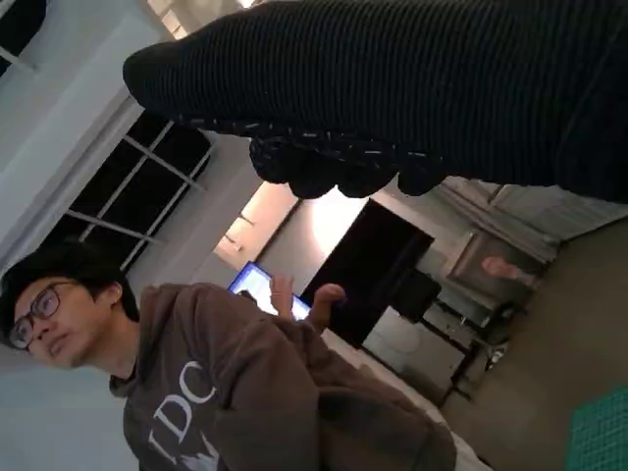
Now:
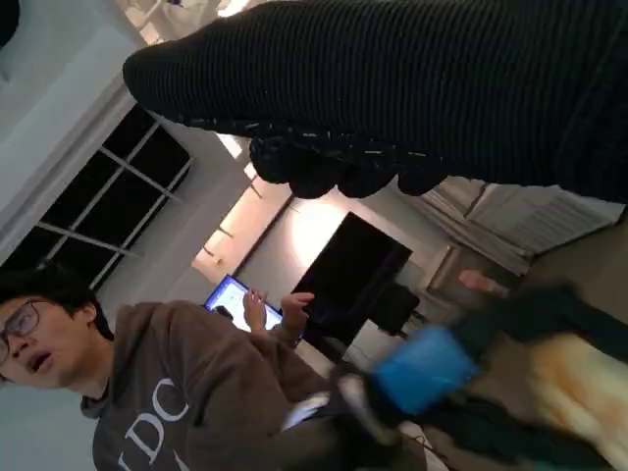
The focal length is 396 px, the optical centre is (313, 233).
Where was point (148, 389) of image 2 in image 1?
[175, 371]
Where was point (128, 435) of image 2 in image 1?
[156, 415]
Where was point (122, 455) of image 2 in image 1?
[152, 433]
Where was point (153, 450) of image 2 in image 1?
[181, 431]
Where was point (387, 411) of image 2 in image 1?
moved
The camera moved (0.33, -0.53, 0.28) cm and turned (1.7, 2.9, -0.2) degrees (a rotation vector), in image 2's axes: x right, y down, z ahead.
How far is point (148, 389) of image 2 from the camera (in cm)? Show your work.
Same point in image 1: (175, 371)
Lens distortion: small
Without the rotation = (175, 371) rotated by (-1.7, -2.9, 0.2) degrees = (150, 387)
Shift in x = 150 - 148 = 2 px, too small to triangulate
Depth by eye ≈ 61.5 cm
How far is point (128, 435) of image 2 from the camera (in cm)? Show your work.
Same point in image 1: (156, 415)
Lens distortion: small
Without the rotation = (156, 415) rotated by (-1.7, -2.9, 0.2) degrees = (129, 433)
Shift in y = 433 - 435 = -2 px, too small to triangulate
Depth by eye ≈ 61.3 cm
